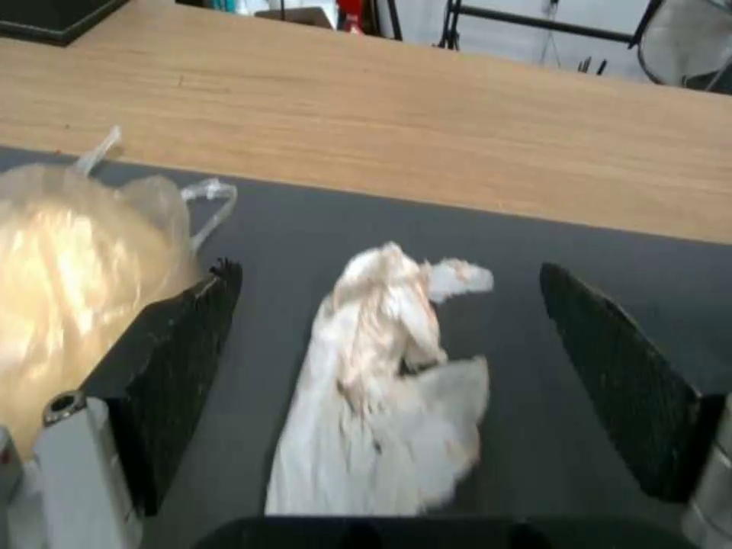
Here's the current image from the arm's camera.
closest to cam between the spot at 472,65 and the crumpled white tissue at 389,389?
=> The crumpled white tissue at 389,389.
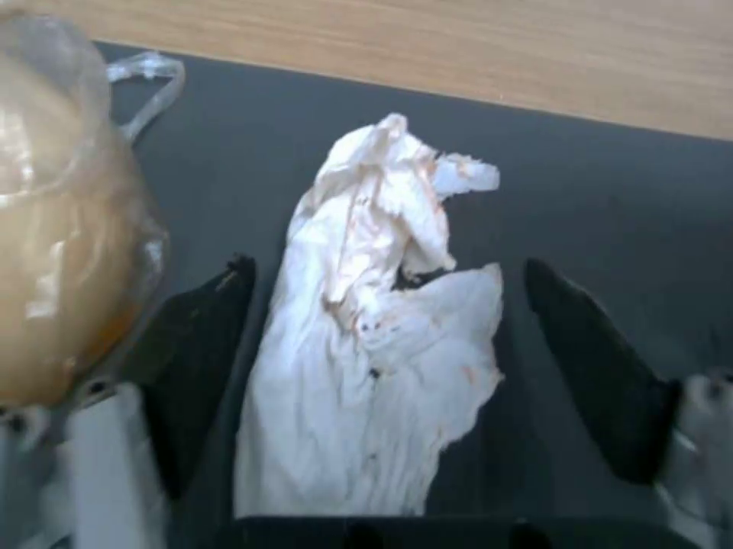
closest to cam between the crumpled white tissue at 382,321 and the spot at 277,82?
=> The crumpled white tissue at 382,321.
